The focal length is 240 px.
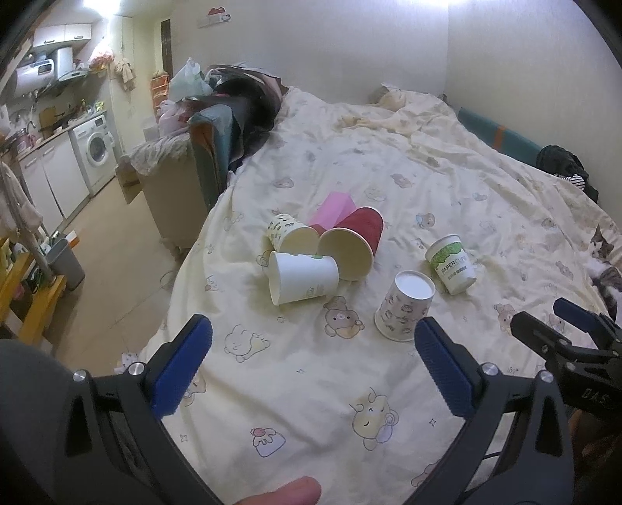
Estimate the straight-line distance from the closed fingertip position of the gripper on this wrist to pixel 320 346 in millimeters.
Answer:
167

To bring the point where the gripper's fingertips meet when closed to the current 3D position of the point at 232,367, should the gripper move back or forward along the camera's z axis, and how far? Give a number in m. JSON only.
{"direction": "forward", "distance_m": 0.092}

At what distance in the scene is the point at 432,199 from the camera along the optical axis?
0.539 m

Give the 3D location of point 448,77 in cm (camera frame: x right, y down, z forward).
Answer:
(107.1, -134.9, 128.8)

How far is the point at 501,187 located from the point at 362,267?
669mm

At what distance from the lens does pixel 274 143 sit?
72.8cm

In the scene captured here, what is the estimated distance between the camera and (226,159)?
1.884 ft

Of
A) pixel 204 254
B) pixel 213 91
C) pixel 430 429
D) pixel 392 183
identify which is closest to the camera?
pixel 430 429

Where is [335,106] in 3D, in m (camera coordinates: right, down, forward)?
(0.142, -0.860, 1.255)

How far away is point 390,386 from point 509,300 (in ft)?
0.966

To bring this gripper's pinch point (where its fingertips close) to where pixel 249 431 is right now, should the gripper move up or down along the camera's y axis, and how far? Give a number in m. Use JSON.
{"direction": "down", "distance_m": 0.125}

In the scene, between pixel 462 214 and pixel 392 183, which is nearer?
pixel 462 214

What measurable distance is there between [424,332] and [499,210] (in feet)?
2.175

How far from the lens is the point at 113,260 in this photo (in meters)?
1.055

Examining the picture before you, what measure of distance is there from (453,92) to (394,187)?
1.524 m

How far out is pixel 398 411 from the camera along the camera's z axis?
20.5 cm

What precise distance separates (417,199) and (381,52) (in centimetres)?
147.2

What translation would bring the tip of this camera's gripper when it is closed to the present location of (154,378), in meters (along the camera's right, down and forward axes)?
(-0.051, 0.008, -0.073)

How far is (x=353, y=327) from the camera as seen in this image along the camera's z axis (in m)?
0.298

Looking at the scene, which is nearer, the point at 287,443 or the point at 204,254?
the point at 287,443

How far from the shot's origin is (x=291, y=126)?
0.893m

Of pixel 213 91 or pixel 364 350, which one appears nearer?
pixel 364 350

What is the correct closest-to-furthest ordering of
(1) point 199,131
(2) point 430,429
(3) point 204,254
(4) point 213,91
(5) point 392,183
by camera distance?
1. (2) point 430,429
2. (3) point 204,254
3. (1) point 199,131
4. (5) point 392,183
5. (4) point 213,91

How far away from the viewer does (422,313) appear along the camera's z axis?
25.9 cm

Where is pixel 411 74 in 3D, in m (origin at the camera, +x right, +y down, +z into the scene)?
(0.736, -1.305, 1.314)

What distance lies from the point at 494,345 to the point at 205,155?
71.1cm

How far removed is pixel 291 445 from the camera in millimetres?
157
